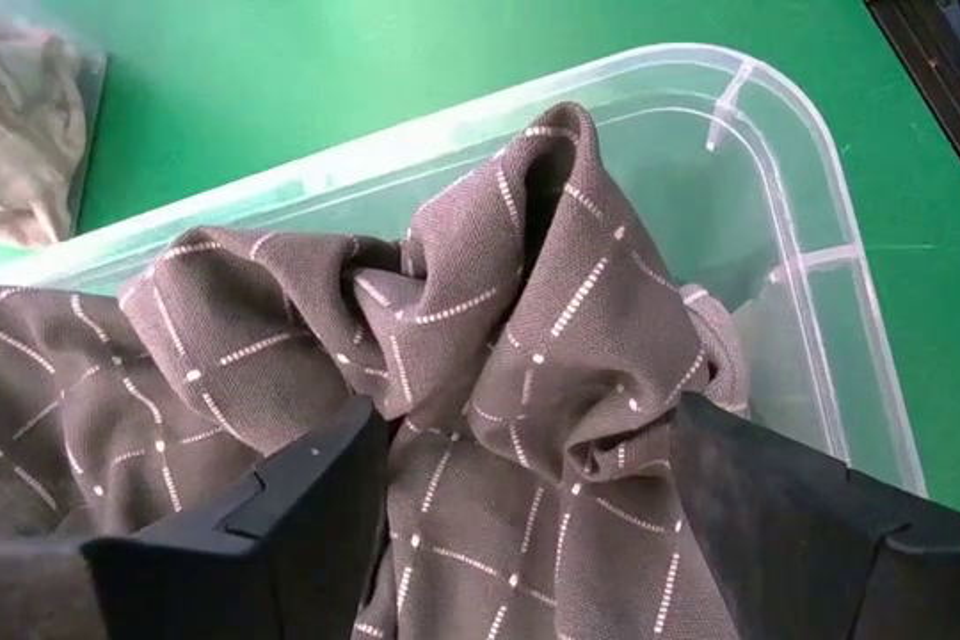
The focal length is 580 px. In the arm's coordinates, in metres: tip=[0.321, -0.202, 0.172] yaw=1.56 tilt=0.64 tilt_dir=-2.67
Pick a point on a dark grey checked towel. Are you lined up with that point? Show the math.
Dark grey checked towel: at (486, 338)
Where the gripper would land if lowered straight down: (566, 431)
Offset right in the image: about -0.015 m
Offset up in the image: about 0.022 m
Image right, in the arm's axes = (cos(yaw), sin(yaw)) = (cos(1.56), sin(1.56)) = (0.011, 1.000)
Image up, in the arm's axes = (-sin(yaw), cos(yaw)) = (-1.000, 0.011)
Move = offset right * image right + offset up * image up = -0.015 * (0.011, 1.000) + 0.022 * (-1.000, 0.011) = (-0.022, -0.015) m
Target = tip + move = (0.321, -0.202) + (-0.022, -0.015) = (0.299, -0.217) m
Distance to move = sqrt((-0.022)^2 + (-0.015)^2) = 0.027 m
Lined up (within 0.02 m)? 0.027 >= 0.02, so no
